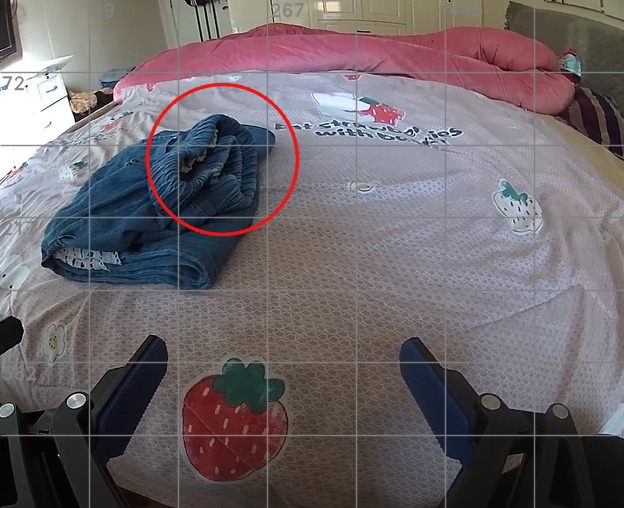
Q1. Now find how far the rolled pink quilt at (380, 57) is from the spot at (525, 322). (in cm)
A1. 70.3

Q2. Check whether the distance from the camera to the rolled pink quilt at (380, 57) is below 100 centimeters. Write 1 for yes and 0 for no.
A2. 1

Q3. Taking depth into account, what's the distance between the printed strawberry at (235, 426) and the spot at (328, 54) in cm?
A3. 76.8

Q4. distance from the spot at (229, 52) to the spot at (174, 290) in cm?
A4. 79.6

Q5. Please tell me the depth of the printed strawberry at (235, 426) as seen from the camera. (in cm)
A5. 12.1

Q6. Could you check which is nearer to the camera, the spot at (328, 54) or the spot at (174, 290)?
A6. spot at (174, 290)

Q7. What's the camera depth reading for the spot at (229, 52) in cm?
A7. 66.4

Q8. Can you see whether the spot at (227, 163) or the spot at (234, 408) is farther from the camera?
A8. spot at (227, 163)

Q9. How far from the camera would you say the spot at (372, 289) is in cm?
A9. 16.6

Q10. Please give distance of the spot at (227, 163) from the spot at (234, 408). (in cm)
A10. 17.9

